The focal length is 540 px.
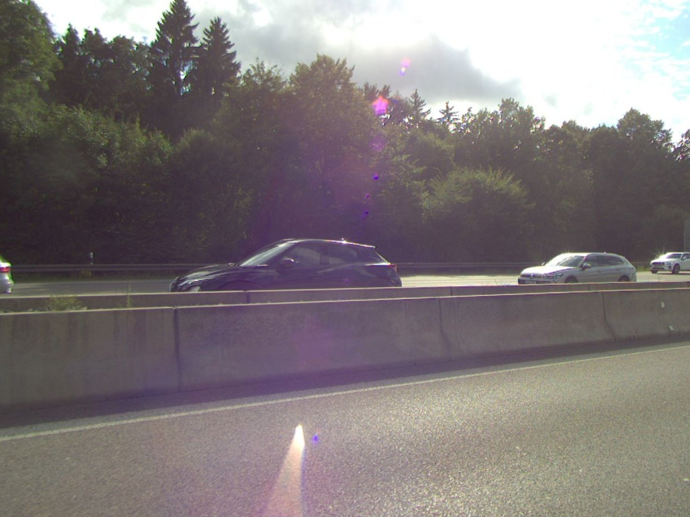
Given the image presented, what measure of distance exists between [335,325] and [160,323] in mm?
2020

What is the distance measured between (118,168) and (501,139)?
44.1 m

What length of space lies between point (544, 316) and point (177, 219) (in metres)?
28.9

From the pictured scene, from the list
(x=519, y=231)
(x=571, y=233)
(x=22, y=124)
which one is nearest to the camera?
(x=22, y=124)

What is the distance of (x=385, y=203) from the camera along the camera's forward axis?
1645 inches

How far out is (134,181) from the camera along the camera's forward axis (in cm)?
3283

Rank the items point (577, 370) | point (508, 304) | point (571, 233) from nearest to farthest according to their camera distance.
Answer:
point (577, 370) → point (508, 304) → point (571, 233)

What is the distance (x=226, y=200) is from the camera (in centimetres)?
3523

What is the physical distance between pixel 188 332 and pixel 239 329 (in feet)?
1.92

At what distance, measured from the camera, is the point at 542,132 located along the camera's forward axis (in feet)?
214

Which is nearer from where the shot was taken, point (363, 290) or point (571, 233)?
point (363, 290)

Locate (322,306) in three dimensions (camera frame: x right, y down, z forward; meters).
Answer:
(-0.26, 0.55, 6.59)

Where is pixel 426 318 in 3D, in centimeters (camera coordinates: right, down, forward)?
(109, 77, 729)

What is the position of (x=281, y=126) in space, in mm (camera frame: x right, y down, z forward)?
(-4160, -8339, 35646)

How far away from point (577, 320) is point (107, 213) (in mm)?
33082

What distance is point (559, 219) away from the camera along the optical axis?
65.5 m

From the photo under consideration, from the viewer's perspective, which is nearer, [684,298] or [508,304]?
[508,304]

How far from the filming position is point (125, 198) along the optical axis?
32592mm

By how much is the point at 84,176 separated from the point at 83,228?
2.83 metres

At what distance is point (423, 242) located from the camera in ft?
142

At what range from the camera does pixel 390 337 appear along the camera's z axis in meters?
6.99

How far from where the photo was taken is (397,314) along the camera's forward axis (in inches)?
280

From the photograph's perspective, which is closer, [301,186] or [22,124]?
[22,124]
